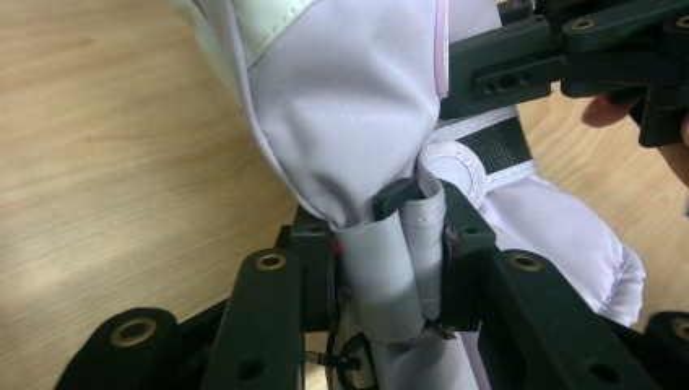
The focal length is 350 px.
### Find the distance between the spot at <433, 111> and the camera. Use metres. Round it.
0.08 m

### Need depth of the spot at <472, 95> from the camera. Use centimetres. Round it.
11 cm

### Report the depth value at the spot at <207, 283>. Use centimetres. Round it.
17 cm

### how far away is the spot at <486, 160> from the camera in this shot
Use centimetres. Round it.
12 cm

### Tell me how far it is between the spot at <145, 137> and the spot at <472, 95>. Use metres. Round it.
0.16 m

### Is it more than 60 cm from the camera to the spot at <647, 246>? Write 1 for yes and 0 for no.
0

